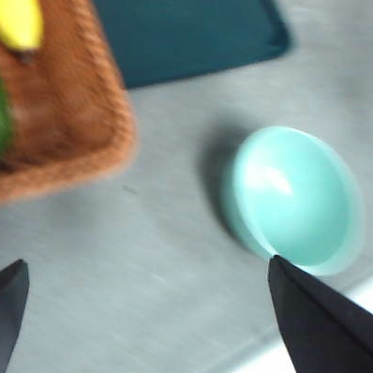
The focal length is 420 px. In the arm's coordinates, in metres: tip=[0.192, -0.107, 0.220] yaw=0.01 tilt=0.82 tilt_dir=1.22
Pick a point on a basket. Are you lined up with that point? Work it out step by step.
Basket: pixel (58, 162)
Spot straight below the gripper: (48, 315)
Offset right in the picture ~ -0.009 m (measured parallel to the ground, though from here the point appears right of the landing spot)
Offset up in the picture ~ 0.093 m
Picture right, in the arm's axes = (cos(yaw), sin(yaw)) = (cos(0.01), sin(0.01)) = (1.000, 0.010)
Picture up, in the arm's axes = (-sin(yaw), cos(yaw)) = (-0.010, 1.000)
Move = offset right * picture right + offset up * picture up = -0.009 * (1.000, 0.010) + 0.093 * (-0.010, 1.000) = (-0.010, 0.093) m
Target = tip + move = (0.192, -0.107) + (-0.010, 0.093) = (0.182, -0.014) m
Distance to move = sqrt((-0.010)**2 + 0.093**2) = 0.094 m
Lined up (within 0.02 m)? 0.094 >= 0.02, so no
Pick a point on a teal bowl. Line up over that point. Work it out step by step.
Teal bowl: pixel (293, 201)
Spot straight below the gripper: (48, 315)
Offset right in the picture ~ 0.221 m
Offset up in the picture ~ 0.107 m
Picture right, in the arm's axes = (cos(yaw), sin(yaw)) = (cos(0.01), sin(0.01)) = (1.000, 0.010)
Picture up, in the arm's axes = (-sin(yaw), cos(yaw)) = (-0.010, 1.000)
Move = offset right * picture right + offset up * picture up = 0.221 * (1.000, 0.010) + 0.107 * (-0.010, 1.000) = (0.220, 0.109) m
Target = tip + move = (0.192, -0.107) + (0.220, 0.109) = (0.412, 0.002) m
Distance to move = sqrt(0.220**2 + 0.109**2) = 0.246 m
Already lined up (within 0.02 m)? 0.246 >= 0.02, so no
